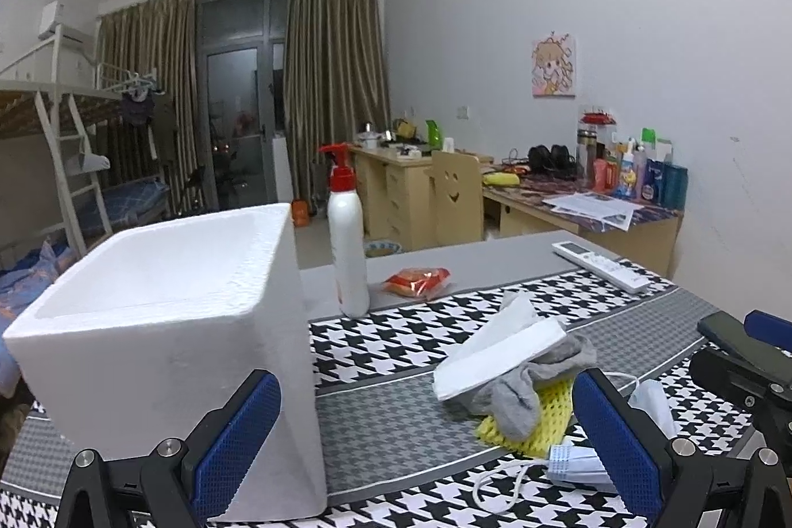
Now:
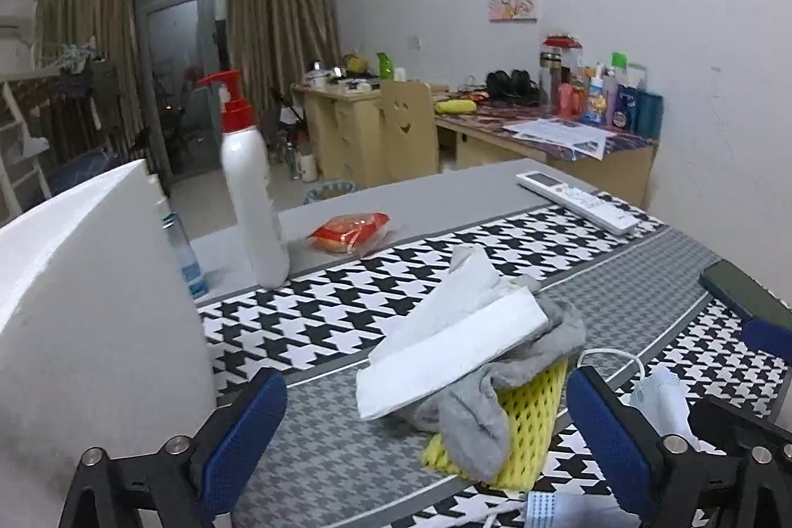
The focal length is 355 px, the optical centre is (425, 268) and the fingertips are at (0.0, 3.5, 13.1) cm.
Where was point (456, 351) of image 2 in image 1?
[505, 355]
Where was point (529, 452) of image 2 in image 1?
[552, 429]
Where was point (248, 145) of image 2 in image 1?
[353, 204]
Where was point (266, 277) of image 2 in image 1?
[352, 309]
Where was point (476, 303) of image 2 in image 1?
[519, 327]
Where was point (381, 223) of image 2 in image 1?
[444, 276]
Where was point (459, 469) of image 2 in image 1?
[503, 436]
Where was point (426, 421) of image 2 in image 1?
[481, 405]
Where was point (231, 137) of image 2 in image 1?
[338, 196]
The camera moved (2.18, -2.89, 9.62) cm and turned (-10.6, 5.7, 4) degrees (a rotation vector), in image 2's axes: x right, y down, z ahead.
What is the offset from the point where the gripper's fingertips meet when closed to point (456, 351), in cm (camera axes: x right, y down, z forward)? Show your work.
Same point in image 1: (505, 355)
Lens distortion: small
With the camera's turn undone = (505, 355) rotated by (10.6, -5.7, -4) degrees = (470, 282)
Shift in y = 282 - 351 = -69 px
Pixels from centre = 282 - 268 = 14 px
Depth = (focal length × move down - pixels from centre × move ahead) / shift = (355 × (-2.89) - 14 × 9.62) / (-69) = (-1025.95 - 134.68) / (-69) = -1160.63 / (-69) = 16.8 cm
Right of the camera = (x - centre x) × depth / focal length = (456 - 425) × 16.8 / 355 = 1.5 cm
Down from the camera = (y - centre y) × depth / focal length = (351 - 268) × 16.8 / 355 = 3.9 cm
Offset = (right, down, depth) - fingertips = (1.5, 3.9, 16.8) - (0.0, 3.5, 13.1) = (1.5, 0.4, 3.7) cm
Between the fingers? no
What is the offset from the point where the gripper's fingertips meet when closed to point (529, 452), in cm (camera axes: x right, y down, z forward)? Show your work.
Same point in image 1: (552, 429)
Lens distortion: large, but it mostly cancels out here
With the camera's turn undone = (552, 429) rotated by (10.6, -5.7, -4) degrees = (515, 345)
Shift in y = 345 - 452 = -107 px
Pixels from centre = 345 - 268 = 77 px
Depth = (focal length × move down - pixels from centre × move ahead) / shift = (355 × (-2.89) - 77 × 9.62) / (-107) = (-1025.95 - 740.74) / (-107) = -1766.69 / (-107) = 16.5 cm
Right of the camera ≈ 5.6 cm
Down from the camera ≈ 9.8 cm
Offset = (right, down, depth) - fingertips = (5.6, 9.8, 16.5) - (0.0, 3.5, 13.1) = (5.6, 6.3, 3.4) cm
Between the fingers? no
